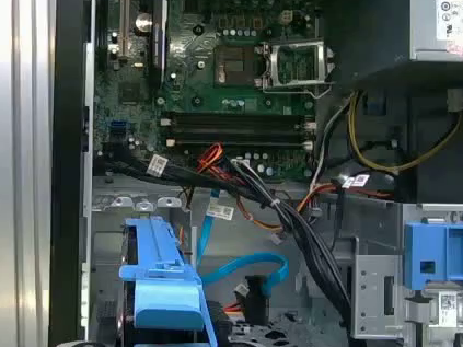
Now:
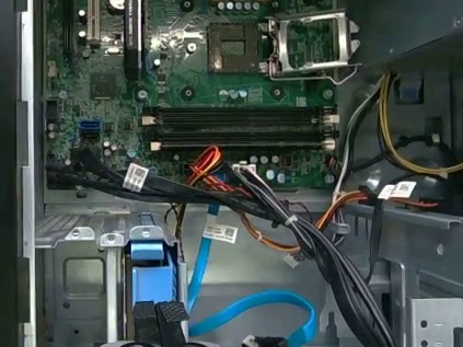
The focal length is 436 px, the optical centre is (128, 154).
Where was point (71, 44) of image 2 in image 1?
[105, 59]
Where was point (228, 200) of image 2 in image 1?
[227, 186]
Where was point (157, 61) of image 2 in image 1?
[173, 75]
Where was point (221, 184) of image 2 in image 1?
[222, 174]
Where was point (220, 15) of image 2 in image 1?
[225, 40]
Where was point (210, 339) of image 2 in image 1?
[209, 300]
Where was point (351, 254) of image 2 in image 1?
[323, 232]
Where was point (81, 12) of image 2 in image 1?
[114, 34]
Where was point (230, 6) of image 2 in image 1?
[233, 32]
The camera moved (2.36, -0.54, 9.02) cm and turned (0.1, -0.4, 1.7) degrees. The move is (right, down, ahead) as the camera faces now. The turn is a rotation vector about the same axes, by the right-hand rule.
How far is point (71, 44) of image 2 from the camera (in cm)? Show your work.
In image 1: (105, 59)
Lens distortion: small
Without the rotation = (105, 59) rotated by (-0.1, 0.4, -1.7) degrees = (105, 61)
Shift in x = 105 − 71 = 34 px
Pixels from centre = 105 − 128 = -23 px
Depth = (focal length × move right − pixels from centre × move ahead) ÷ shift = (436 × 2.36 − (-23) × 9.02) ÷ 34 = (1028.96 − (-207.46)) ÷ 34 = 1236.42 ÷ 34 = 36.4 cm
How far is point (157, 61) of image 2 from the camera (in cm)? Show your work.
In image 1: (173, 75)
Lens distortion: small
Without the rotation = (173, 75) rotated by (-0.1, 0.4, -1.7) degrees = (174, 74)
Shift in x = 174 − 157 = 17 px
Pixels from centre = 174 − 128 = 46 px
Depth = (focal length × move right − pixels from centre × move ahead) ÷ shift = (436 × 2.36 − 46 × 9.02) ÷ 17 = (1028.96 − 414.92) ÷ 17 = 614.04 ÷ 17 = 36.1 cm
